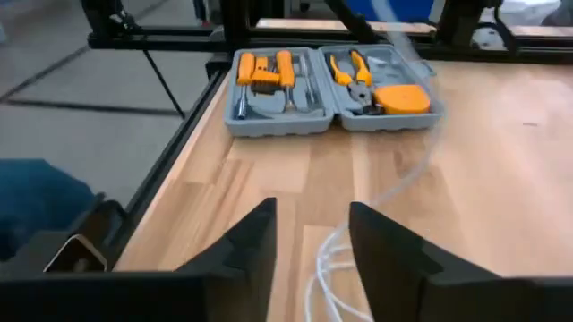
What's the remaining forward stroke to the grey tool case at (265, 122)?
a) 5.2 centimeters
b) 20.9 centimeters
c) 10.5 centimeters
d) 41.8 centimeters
b
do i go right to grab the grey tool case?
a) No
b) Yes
a
